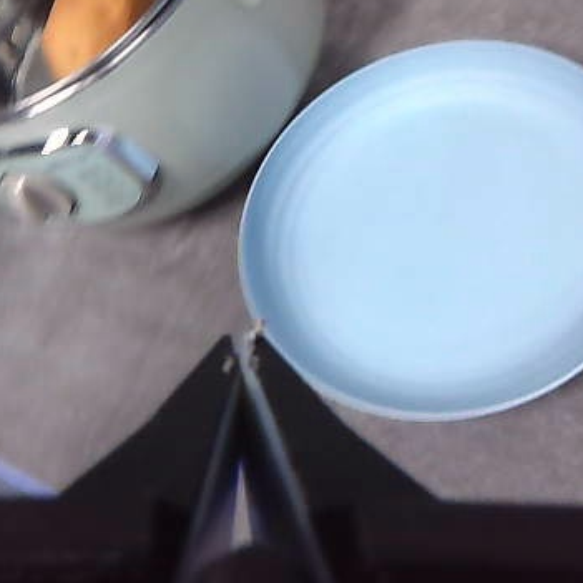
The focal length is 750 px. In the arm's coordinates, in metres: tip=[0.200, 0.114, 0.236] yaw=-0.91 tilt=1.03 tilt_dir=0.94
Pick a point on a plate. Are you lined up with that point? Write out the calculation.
Plate: at (454, 221)
Going straight down, the gripper lands at: (467, 563)
Offset right in the image ≈ 0.020 m
Offset up in the image ≈ 0.153 m
Image right, in the arm's axes = (cos(yaw), sin(yaw)) = (cos(-0.91), sin(-0.91)) = (0.614, -0.790)
Image up, in the arm's axes = (-sin(yaw), cos(yaw)) = (0.790, 0.614)
Move = offset right × image right + offset up × image up = 0.020 × (0.614, -0.790) + 0.153 × (0.790, 0.614) = (0.133, 0.078) m
Goal = tip + move = (0.200, 0.114) + (0.133, 0.078) = (0.333, 0.192) m
Length of the move = √(0.133² + 0.078²) = 0.154 m
Lined up (within 0.02 m)? 0.154 ≥ 0.02, so no
